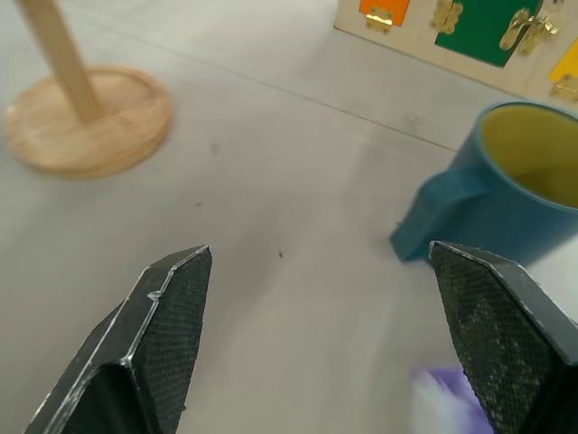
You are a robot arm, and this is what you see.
(1) How far is point 256,225 from me, looking through this camera?
Solution: 24.7 cm
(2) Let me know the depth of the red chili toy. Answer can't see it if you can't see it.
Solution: can't see it
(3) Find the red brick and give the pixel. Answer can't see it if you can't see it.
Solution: can't see it
(4) Can the camera see the mug right now?
Solution: yes
